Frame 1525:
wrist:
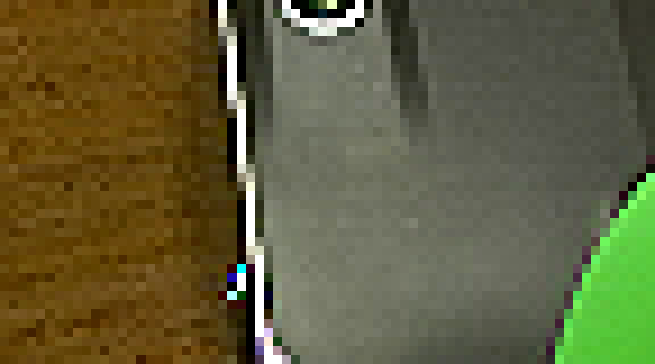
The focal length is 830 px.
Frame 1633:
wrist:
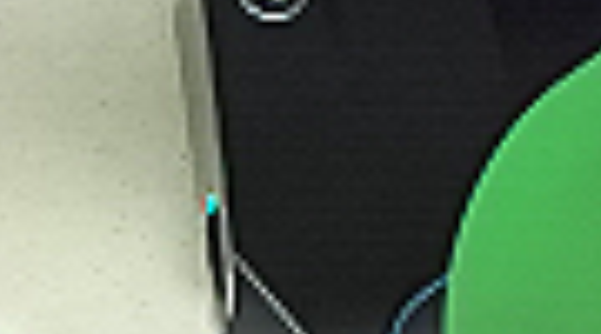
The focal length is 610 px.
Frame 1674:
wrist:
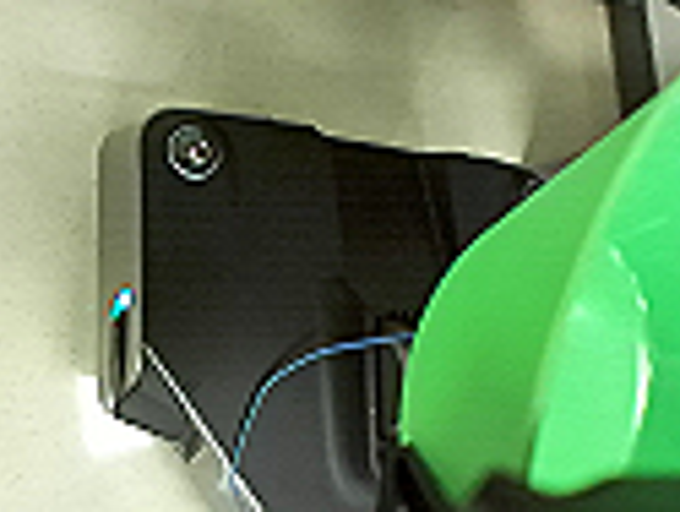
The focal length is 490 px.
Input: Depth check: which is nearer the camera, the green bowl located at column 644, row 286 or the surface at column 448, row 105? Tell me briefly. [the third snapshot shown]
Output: The closer one is the green bowl located at column 644, row 286.
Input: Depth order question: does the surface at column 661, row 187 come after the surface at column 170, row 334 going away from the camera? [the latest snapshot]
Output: No
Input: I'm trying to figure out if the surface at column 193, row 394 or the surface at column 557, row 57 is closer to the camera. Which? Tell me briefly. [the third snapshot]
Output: The surface at column 193, row 394 sits closer.
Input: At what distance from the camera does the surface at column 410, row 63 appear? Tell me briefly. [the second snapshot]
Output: Somewhere near 44.6 centimetres.
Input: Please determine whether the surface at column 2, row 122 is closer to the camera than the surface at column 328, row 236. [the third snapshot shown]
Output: No
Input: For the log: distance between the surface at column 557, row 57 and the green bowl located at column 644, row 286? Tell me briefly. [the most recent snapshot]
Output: Estimated: 137.1 centimetres.
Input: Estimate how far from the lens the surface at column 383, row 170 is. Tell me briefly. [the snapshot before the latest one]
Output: Close to 42.7 centimetres.
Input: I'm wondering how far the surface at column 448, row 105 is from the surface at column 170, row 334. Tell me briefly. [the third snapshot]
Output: The distance is about 87.7 centimetres.
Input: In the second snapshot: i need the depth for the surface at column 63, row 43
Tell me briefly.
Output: Its depth is about 74.6 centimetres.
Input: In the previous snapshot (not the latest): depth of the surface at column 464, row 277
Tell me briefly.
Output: 13.8 centimetres.
